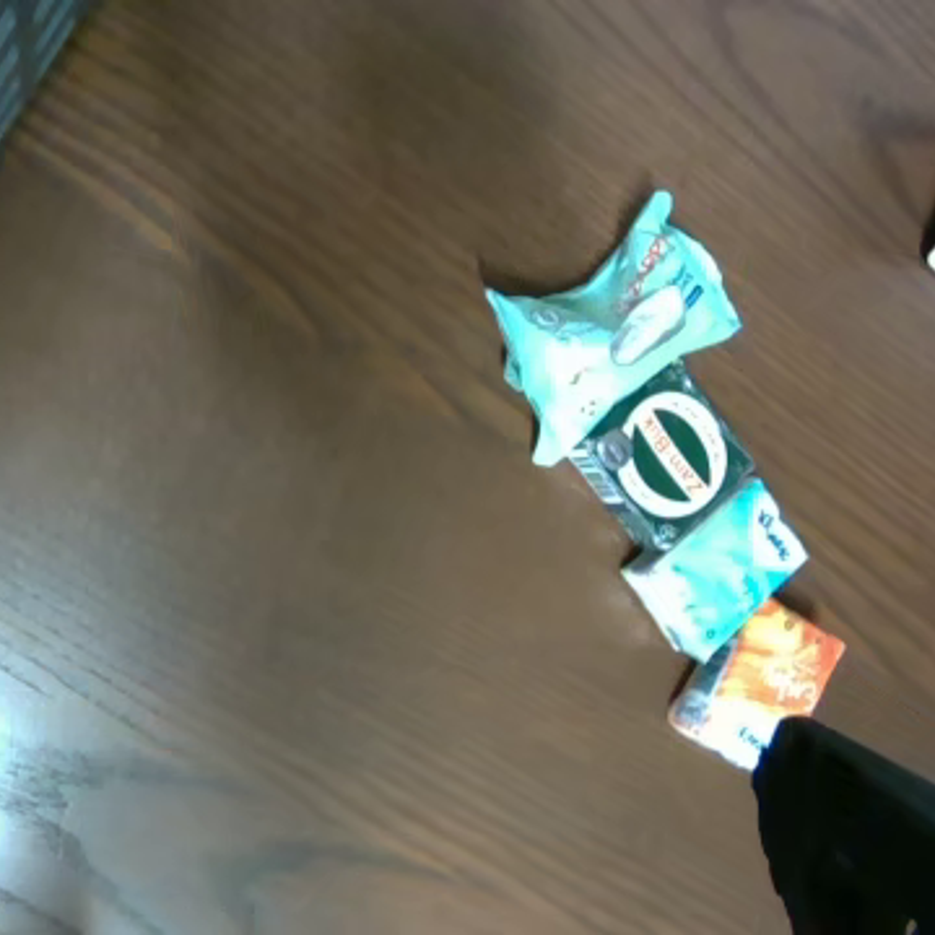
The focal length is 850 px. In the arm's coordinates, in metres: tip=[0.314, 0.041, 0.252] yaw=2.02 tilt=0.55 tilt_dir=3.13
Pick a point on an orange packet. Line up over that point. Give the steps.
Orange packet: pixel (762, 679)
Spot straight below the gripper: (172, 569)
Gap right in the picture ~ 0.261 m
Gap up in the picture ~ -0.050 m
Picture right, in the arm's axes = (cos(yaw), sin(yaw)) = (cos(2.02), sin(2.02)) = (-0.434, 0.901)
Picture up, in the arm's axes = (-sin(yaw), cos(yaw)) = (-0.901, -0.434)
Move = gap right * picture right + gap up * picture up = 0.261 * (-0.434, 0.901) + (-0.050) * (-0.901, -0.434) = (-0.068, 0.257) m
Target = tip + move = (0.314, 0.041) + (-0.068, 0.257) = (0.246, 0.298) m
Length of the move = sqrt((-0.068)**2 + 0.257**2) = 0.266 m
Lined up already (within 0.02 m)? 0.266 >= 0.02, so no
